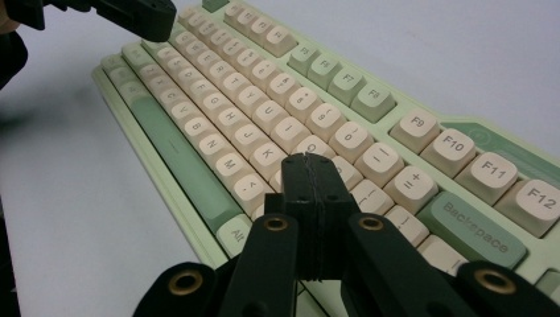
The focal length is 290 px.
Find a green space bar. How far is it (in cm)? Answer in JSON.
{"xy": [217, 206], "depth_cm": 14.3}
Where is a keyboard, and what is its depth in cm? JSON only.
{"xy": [235, 95], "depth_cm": 18.6}
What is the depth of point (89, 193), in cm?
19.4
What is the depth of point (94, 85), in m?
0.264
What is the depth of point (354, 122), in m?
0.150
